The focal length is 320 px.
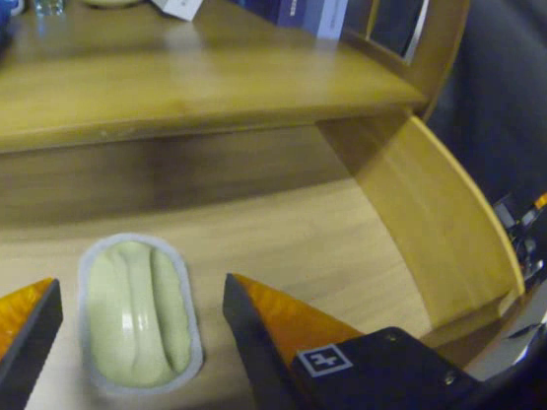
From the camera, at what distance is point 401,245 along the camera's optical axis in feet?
0.969

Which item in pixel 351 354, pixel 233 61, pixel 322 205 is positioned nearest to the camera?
pixel 351 354

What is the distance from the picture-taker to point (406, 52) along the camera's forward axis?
0.260 metres

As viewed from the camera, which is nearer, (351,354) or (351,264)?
(351,354)

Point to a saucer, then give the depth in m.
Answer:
(112,2), 0.252 m

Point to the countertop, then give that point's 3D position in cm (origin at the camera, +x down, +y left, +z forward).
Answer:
(118, 92), at (-7.5, 8.5, 15.8)

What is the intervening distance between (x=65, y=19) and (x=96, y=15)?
35mm

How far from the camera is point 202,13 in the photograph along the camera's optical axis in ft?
0.989

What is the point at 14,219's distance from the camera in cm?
20.1

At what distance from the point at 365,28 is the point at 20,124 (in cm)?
33.1

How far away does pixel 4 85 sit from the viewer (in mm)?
137

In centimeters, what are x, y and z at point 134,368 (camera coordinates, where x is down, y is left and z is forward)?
(11.3, 6.8, 15.5)

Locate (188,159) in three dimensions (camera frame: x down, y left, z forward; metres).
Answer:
(-0.051, 0.082, 0.304)

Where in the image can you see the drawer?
(424, 209)

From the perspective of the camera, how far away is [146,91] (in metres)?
0.165

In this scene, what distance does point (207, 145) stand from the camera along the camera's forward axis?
1.063ft

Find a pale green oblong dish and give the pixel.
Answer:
(138,312)

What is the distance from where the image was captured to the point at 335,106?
0.683 ft

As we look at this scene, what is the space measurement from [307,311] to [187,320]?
102mm

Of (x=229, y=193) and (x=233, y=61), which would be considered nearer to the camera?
(x=233, y=61)

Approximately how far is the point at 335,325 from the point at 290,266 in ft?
0.483
